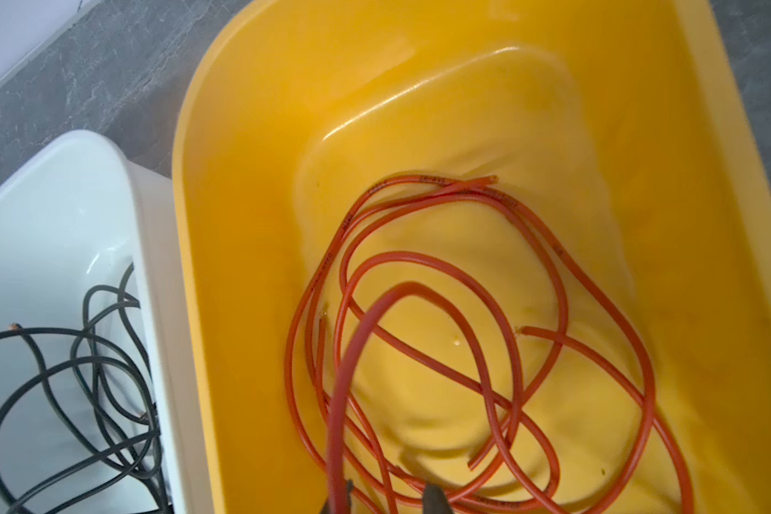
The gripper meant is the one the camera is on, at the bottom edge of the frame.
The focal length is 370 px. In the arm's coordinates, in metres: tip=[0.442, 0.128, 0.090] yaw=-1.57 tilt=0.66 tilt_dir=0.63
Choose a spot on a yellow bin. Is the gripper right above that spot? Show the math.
Yellow bin: pixel (563, 85)
Going straight down, the gripper lands at: (450, 428)
Gap right in the picture ≈ 0.048 m
Gap up in the picture ≈ 0.129 m
Picture right, in the arm's axes = (cos(yaw), sin(yaw)) = (cos(-1.57), sin(-1.57)) = (0.001, -1.000)
Picture up, in the arm's axes = (-sin(yaw), cos(yaw)) = (1.000, 0.001)
Move = gap right × picture right + gap up × picture up = 0.048 × (0.001, -1.000) + 0.129 × (1.000, 0.001) = (0.129, -0.048) m
Goal = tip + move = (0.442, 0.128) + (0.129, -0.048) = (0.571, 0.080) m
Distance to move = √(0.129² + (-0.048)²) = 0.138 m
Lined up (within 0.02 m)? 0.138 ≥ 0.02, so no
